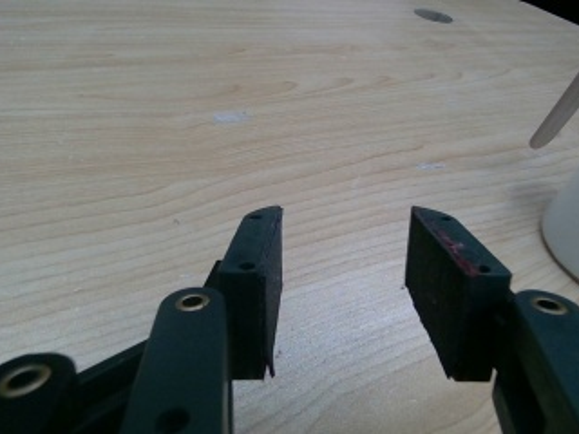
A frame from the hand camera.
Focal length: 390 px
Camera-to-surface at (x=279, y=219) range? In cm, please. Tell me briefly.

It's roughly 9.9 centimeters from the lens.

What's the camera depth reading for the surface at (x=225, y=178)? In cm, please. Tell me briefly.

20.2 centimeters from the camera.

Quick one: depth of the surface at (x=18, y=161)? In cm, please. Tell me briefly.

The depth is 19.2 centimeters.

Say the depth of the surface at (x=344, y=384). In cm, please. Tell me briefly.

Around 13.2 centimeters.

Which one is deeper in the image, the surface at (x=113, y=241) or the surface at (x=299, y=80)? Tell me briefly.

The surface at (x=299, y=80) is farther.

Estimate the camera's range to the surface at (x=29, y=199). In cm, please. Tell me briefly.

17.5 centimeters from the camera.

Straight-line distance, the surface at (x=29, y=199) to the surface at (x=18, y=161)? In cm, please. Tell me briefly.

That's roughly 3.0 centimeters.

Give the 3D distance separating the surface at (x=113, y=241) and the surface at (x=344, y=384). In cm, please. Tell me briefly.

10.7 centimeters

